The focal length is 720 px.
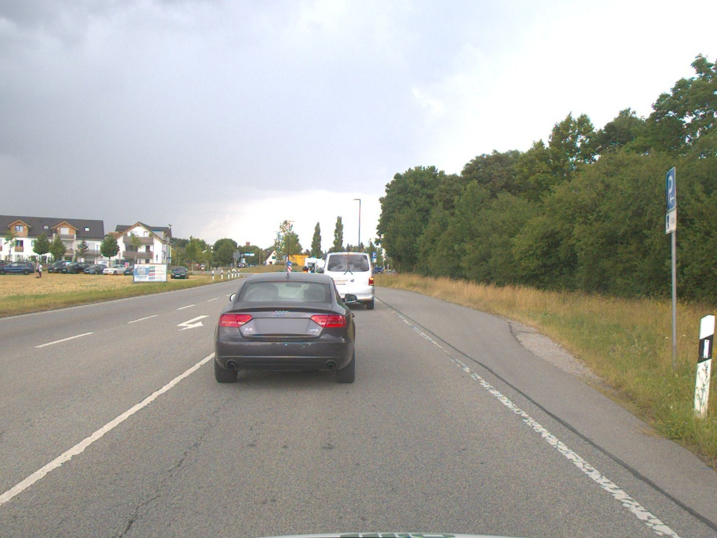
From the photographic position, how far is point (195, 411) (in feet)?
24.9

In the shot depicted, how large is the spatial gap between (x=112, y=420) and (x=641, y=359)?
860 centimetres

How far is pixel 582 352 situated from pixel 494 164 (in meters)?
61.2

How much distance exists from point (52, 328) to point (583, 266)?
23946 millimetres

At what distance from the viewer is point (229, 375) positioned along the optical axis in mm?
9114

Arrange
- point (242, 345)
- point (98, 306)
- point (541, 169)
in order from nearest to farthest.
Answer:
point (242, 345) < point (98, 306) < point (541, 169)

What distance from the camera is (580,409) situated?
7.98 meters

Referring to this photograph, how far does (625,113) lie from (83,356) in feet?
169

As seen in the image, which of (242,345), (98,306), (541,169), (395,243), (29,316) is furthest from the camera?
(395,243)

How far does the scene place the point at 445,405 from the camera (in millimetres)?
8038

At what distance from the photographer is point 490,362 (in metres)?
11.7

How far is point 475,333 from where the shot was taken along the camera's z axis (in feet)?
55.8

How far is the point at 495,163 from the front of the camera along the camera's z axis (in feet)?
240

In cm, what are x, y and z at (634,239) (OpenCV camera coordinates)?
(1169, -121, 3060)

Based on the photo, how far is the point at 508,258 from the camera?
4243 centimetres

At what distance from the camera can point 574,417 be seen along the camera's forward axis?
7555mm

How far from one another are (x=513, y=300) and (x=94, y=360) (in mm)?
19383

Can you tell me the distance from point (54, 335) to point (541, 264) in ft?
91.9

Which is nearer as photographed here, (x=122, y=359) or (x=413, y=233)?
(x=122, y=359)

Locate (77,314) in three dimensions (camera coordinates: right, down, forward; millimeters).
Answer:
(-9081, 1385, 23434)

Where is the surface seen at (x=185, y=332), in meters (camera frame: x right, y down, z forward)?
(-3.97, 1.40, 16.65)

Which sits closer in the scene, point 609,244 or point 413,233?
point 609,244

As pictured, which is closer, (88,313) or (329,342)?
(329,342)
